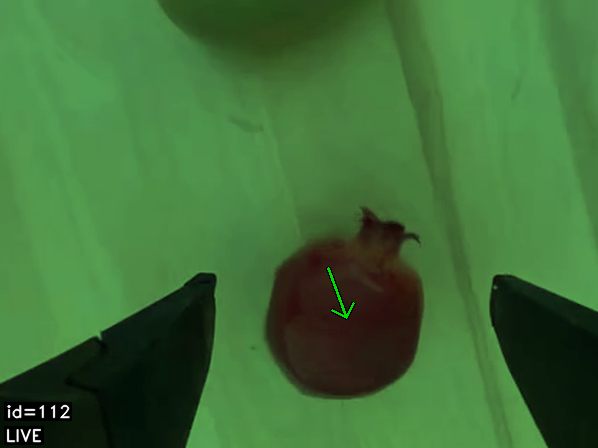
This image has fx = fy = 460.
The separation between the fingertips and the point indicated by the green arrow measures 1.2 cm.
